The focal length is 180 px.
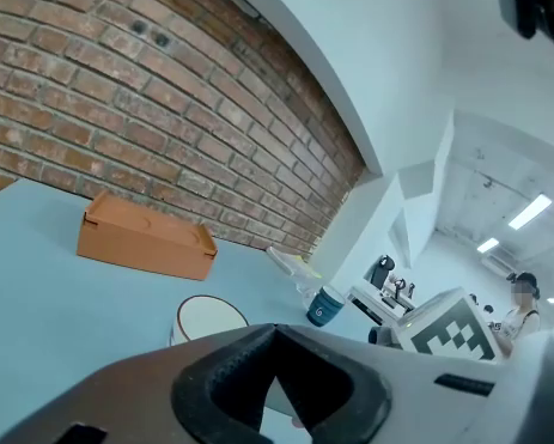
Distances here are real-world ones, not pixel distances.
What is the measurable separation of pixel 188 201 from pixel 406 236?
7.433 ft

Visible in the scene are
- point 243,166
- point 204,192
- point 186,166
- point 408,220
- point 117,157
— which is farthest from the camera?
point 408,220

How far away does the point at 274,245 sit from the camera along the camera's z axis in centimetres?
82.6

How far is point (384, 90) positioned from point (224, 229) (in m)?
0.867

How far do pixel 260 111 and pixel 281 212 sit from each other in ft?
1.299

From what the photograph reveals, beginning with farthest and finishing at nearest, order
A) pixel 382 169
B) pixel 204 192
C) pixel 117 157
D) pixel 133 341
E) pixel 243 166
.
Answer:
pixel 382 169 → pixel 243 166 → pixel 204 192 → pixel 117 157 → pixel 133 341

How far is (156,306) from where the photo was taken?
0.721ft

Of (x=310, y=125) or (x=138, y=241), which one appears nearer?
(x=138, y=241)

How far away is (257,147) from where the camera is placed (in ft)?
1.894

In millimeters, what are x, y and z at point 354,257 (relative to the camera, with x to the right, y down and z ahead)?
(449, 201, 980)

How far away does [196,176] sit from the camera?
1.638 feet

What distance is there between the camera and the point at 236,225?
655 mm

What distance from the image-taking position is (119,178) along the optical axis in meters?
0.369

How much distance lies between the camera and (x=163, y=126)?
15.35 inches

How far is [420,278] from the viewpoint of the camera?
3874 mm

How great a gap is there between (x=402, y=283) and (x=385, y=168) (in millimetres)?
2510

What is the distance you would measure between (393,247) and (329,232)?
1.818m

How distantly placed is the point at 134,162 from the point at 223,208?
302 millimetres

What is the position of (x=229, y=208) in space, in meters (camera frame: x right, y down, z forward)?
(-0.164, -0.047, 0.609)

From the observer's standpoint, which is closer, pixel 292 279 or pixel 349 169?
pixel 292 279

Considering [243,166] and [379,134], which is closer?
[243,166]

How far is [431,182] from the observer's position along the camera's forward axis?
3.005 ft

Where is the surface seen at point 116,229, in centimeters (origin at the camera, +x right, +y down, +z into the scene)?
(-24.2, 0.6, 21.8)
